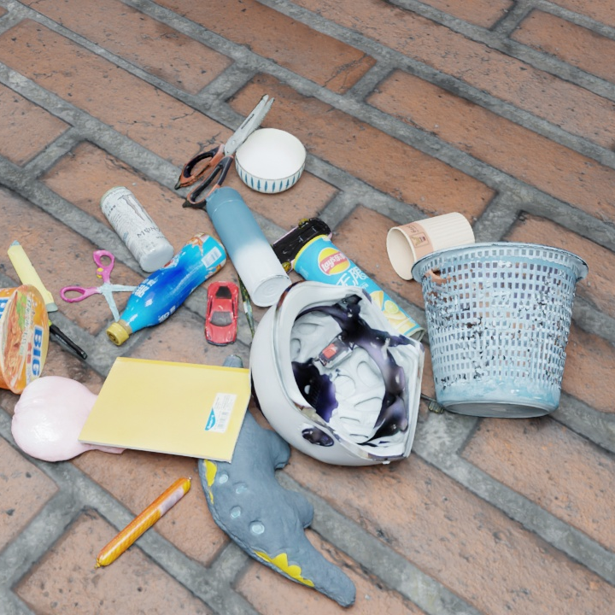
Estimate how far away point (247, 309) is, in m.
1.170
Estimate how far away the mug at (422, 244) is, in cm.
119.1
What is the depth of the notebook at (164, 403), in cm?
101.5
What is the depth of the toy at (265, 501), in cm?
98.6
